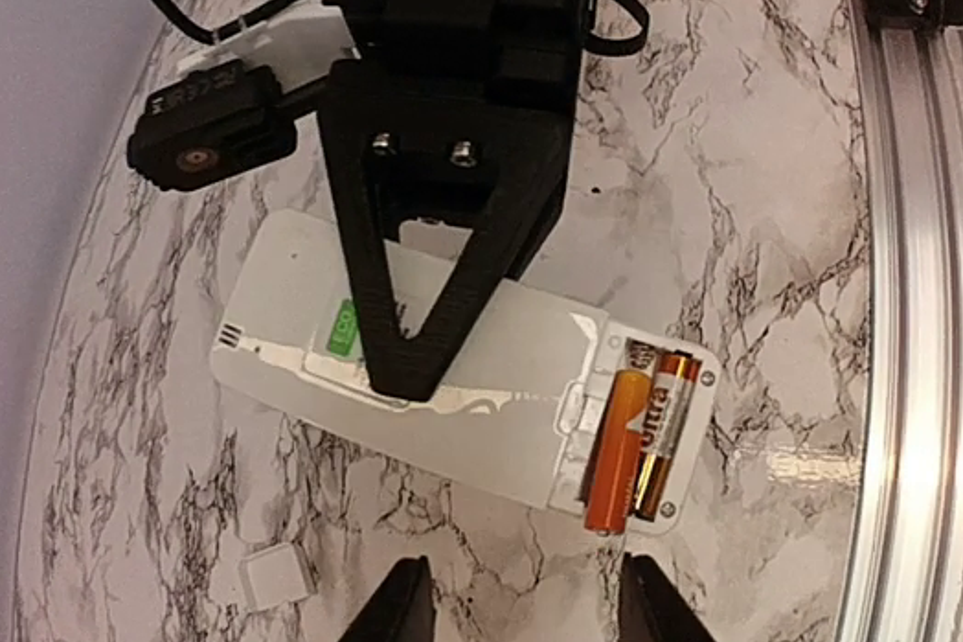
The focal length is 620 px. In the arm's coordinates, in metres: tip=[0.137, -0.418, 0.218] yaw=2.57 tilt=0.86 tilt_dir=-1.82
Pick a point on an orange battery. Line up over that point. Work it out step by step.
Orange battery: pixel (614, 475)
Going straight down, the gripper lands at: (678, 523)
Gap right in the image ~ 0.004 m
Gap up in the image ~ 0.020 m
Image right, in the arm's axes = (cos(yaw), sin(yaw)) = (cos(2.57), sin(2.57)) = (-0.841, 0.541)
Image up, in the arm's axes = (-sin(yaw), cos(yaw)) = (-0.541, -0.841)
Move = gap right * image right + gap up * image up = 0.004 * (-0.841, 0.541) + 0.020 * (-0.541, -0.841) = (-0.014, -0.015) m
New position = tip + move = (0.137, -0.418) + (-0.014, -0.015) = (0.123, -0.433) m
Distance to move = sqrt((-0.014)**2 + (-0.015)**2) = 0.021 m
Lined up before the move (within 0.02 m)? 0.021 >= 0.02, so no
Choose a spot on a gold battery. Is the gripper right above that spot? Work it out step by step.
Gold battery: pixel (668, 405)
Going straight down, the gripper lands at: (678, 523)
Gap right in the image ~ 0.017 m
Gap up in the image ~ 0.038 m
Image right, in the arm's axes = (cos(yaw), sin(yaw)) = (cos(2.57), sin(2.57)) = (-0.841, 0.541)
Image up, in the arm's axes = (-sin(yaw), cos(yaw)) = (-0.541, -0.841)
Move = gap right * image right + gap up * image up = 0.017 * (-0.841, 0.541) + 0.038 * (-0.541, -0.841) = (-0.035, -0.023) m
New position = tip + move = (0.137, -0.418) + (-0.035, -0.023) = (0.102, -0.441) m
Distance to move = sqrt((-0.035)**2 + (-0.023)**2) = 0.042 m
Lined up (within 0.02 m)? 0.042 >= 0.02, so no
